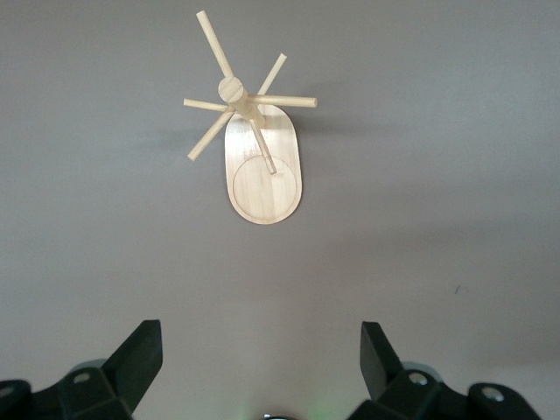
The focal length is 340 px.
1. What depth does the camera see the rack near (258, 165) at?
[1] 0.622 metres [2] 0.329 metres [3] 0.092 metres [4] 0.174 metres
[1]
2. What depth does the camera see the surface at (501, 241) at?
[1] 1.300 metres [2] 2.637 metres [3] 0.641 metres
[3]
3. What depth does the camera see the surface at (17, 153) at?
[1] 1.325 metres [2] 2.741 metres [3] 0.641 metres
[3]
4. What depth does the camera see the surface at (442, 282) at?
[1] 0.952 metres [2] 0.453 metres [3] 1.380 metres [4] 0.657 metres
[4]
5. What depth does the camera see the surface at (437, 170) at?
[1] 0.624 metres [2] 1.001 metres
[1]
